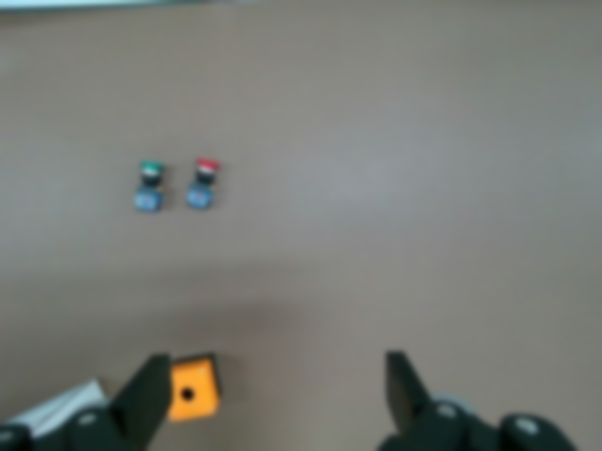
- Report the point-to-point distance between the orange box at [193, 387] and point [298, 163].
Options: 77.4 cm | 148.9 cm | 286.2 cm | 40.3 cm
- 40.3 cm
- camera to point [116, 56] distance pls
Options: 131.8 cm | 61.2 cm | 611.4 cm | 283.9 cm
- 61.2 cm
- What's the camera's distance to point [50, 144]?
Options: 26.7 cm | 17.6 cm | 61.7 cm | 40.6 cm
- 61.7 cm
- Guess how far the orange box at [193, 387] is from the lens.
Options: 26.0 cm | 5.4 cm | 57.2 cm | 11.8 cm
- 57.2 cm
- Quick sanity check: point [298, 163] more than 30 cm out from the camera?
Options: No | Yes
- Yes
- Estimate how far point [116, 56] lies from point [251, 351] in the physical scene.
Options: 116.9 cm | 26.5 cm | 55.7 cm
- 55.7 cm
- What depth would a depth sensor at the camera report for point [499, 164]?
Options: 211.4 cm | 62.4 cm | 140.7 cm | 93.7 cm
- 62.4 cm
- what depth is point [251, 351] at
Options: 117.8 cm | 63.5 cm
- 63.5 cm
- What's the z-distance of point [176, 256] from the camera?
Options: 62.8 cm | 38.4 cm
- 62.8 cm
